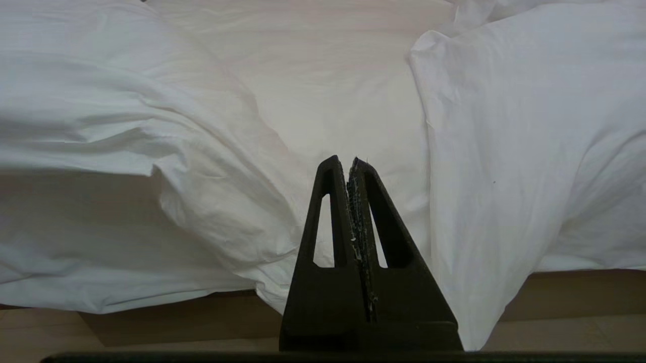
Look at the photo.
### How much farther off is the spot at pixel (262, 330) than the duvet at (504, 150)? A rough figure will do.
About 36 centimetres.

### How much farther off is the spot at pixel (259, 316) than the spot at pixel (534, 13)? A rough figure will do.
About 21 centimetres.

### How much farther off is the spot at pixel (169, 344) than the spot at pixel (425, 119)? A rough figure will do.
About 31 centimetres.

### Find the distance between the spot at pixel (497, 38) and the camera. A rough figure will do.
About 48 centimetres.

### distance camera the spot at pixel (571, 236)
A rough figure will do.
About 51 centimetres.

